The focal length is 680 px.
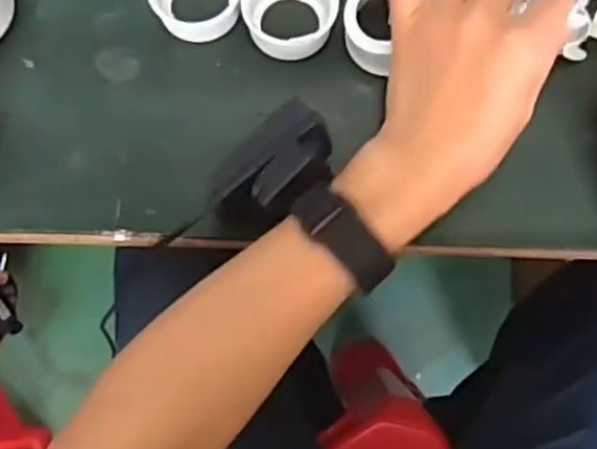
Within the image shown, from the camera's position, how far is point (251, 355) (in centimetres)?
31.3

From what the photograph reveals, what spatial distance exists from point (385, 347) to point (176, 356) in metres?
0.83

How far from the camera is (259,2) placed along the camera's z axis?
0.40 metres

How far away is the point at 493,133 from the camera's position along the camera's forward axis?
326 mm

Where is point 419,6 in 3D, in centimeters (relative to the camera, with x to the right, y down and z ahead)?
(5.9, -10.7, 33.3)

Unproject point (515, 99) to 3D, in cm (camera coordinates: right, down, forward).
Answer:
(10.3, -5.9, 32.4)

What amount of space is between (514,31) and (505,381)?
0.38 meters

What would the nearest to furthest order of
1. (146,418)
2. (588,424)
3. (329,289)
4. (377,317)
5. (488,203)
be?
(146,418) → (329,289) → (488,203) → (588,424) → (377,317)

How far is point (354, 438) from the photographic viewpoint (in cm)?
63.8

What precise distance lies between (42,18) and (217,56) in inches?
4.39

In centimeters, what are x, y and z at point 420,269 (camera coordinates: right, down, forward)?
(19.6, 7.3, 109.8)

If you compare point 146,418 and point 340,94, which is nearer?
point 146,418

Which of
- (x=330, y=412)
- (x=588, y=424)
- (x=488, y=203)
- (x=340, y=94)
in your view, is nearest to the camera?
(x=488, y=203)

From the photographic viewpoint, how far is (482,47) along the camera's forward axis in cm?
31.0

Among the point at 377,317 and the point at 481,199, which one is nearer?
the point at 481,199

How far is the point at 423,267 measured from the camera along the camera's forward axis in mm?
1097

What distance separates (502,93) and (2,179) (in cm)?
28.1

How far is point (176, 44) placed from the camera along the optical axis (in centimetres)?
39.6

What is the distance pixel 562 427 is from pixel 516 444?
3.8 cm

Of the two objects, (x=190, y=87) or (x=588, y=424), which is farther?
(x=588, y=424)

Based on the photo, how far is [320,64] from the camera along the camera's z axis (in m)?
0.40

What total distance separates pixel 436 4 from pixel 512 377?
1.249ft

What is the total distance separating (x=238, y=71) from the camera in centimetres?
39.5
